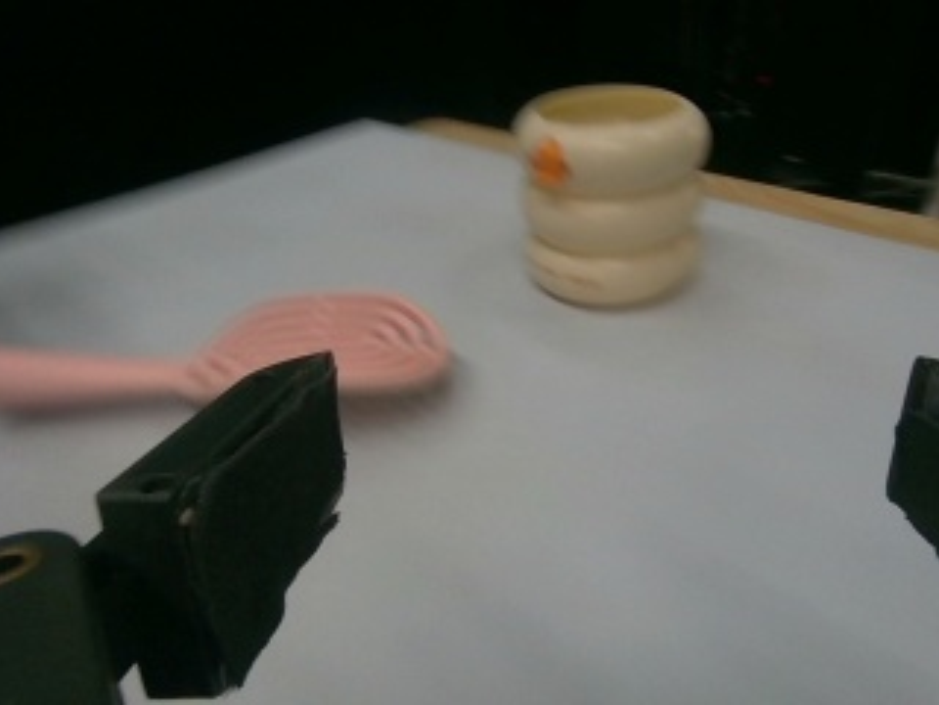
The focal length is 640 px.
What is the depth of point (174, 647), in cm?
6.3
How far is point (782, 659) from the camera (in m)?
0.189
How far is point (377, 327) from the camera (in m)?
0.295
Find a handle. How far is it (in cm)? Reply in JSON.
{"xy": [1, 377], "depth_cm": 28.6}
